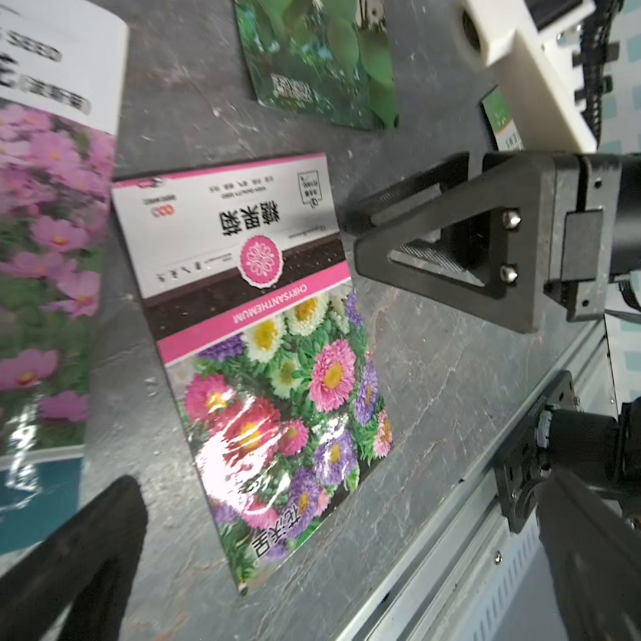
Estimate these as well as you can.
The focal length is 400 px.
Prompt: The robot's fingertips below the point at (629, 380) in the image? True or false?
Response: True.

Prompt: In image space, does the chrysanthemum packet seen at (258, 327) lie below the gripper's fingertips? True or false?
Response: False.

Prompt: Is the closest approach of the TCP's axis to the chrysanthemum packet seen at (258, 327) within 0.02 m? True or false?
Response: False.

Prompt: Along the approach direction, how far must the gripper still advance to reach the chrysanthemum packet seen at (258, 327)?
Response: I'd say 9.6 cm.

